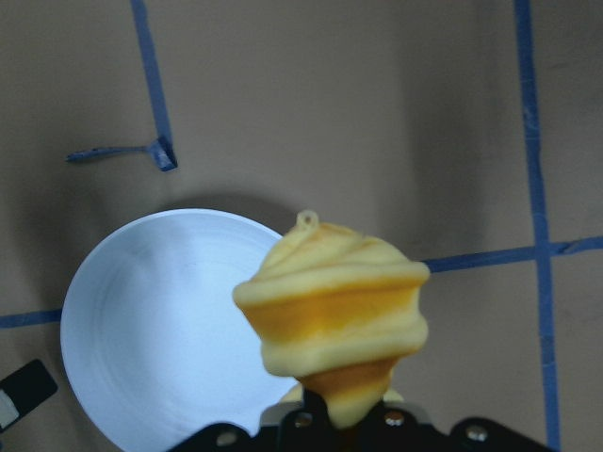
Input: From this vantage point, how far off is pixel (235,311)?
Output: 12.5 inches
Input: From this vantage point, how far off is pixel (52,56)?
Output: 11.5 inches
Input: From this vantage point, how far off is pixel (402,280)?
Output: 4.9 inches
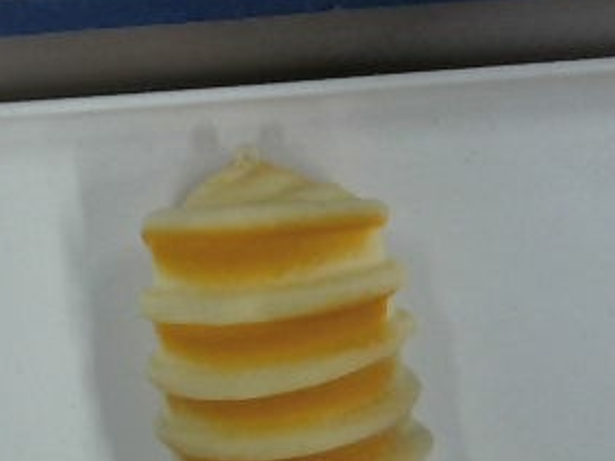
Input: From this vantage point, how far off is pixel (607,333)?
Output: 11.3 inches
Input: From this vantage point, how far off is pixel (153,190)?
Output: 10.0 inches
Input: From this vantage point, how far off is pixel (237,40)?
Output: 9.9 inches
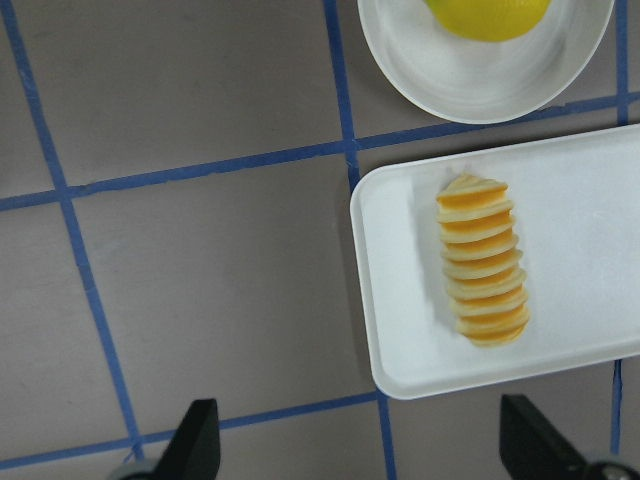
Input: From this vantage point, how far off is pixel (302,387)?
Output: 17.5 inches
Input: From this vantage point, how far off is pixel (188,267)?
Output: 15.9 inches
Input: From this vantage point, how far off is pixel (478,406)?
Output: 18.4 inches
